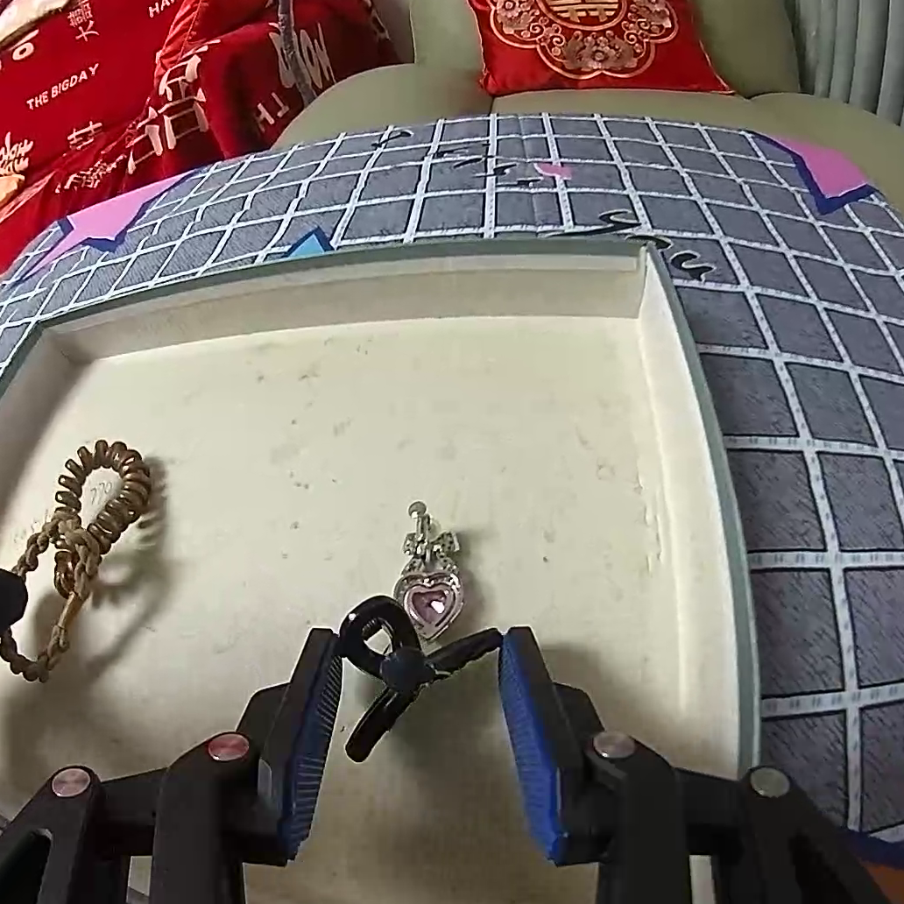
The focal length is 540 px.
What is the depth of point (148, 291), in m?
0.205
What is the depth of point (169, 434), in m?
0.195
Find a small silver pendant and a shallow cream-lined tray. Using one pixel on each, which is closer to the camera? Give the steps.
Small silver pendant: pixel (428, 590), depth ~ 13.9 cm
Shallow cream-lined tray: pixel (520, 392), depth ~ 17.5 cm
Compare the depths: 13.9 < 17.5
Answer: small silver pendant
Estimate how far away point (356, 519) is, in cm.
16.1
